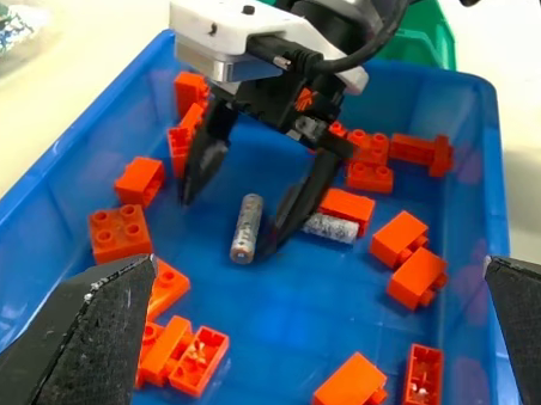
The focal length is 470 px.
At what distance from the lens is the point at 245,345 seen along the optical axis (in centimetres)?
23.5

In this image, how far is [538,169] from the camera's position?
0.36m

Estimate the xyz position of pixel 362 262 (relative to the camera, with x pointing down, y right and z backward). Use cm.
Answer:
(3.5, 5.3, -27.5)

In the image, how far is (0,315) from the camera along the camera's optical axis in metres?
0.22

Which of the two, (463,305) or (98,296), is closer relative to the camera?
(98,296)

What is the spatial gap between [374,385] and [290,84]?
0.15m

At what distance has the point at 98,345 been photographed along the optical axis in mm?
71

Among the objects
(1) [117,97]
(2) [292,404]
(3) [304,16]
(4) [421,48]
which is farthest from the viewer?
(4) [421,48]

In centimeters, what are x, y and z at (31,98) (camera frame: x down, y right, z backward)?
(-9.1, -20.9, -42.3)

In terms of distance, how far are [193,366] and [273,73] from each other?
5.62 inches

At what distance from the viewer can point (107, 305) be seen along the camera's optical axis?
7.6 cm

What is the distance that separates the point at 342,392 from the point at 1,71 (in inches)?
16.40

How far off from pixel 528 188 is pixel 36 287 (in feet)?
1.07

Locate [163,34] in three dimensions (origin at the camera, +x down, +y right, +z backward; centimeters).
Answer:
(-12.1, -7.7, -35.1)

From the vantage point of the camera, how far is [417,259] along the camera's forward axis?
26.1 cm

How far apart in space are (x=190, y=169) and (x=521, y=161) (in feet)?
0.83

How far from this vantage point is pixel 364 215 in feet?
0.93

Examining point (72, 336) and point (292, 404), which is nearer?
point (72, 336)

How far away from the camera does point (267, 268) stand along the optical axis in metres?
0.27

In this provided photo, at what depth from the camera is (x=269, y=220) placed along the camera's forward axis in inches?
11.74

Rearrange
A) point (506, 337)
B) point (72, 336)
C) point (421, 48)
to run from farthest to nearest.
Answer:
point (421, 48)
point (506, 337)
point (72, 336)

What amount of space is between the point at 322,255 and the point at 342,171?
7.8 centimetres
